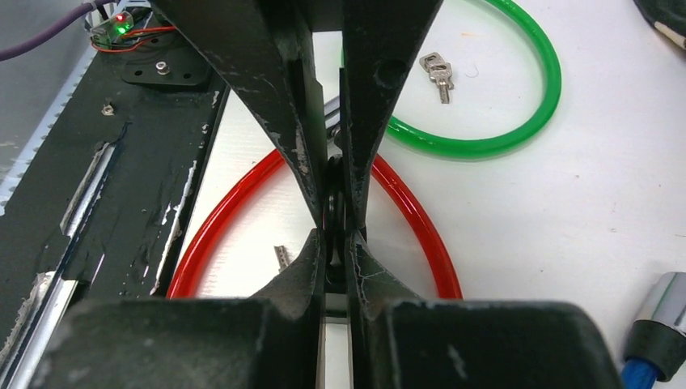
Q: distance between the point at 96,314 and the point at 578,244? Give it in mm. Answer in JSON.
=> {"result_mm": 262}
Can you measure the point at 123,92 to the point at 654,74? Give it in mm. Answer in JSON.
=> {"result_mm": 448}
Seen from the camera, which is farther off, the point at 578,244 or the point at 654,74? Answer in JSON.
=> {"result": "point at 654,74"}
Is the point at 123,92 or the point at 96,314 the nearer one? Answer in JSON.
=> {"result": "point at 96,314"}
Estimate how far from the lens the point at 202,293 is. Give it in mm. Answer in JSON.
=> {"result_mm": 206}
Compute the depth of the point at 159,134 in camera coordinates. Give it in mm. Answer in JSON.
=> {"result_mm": 260}
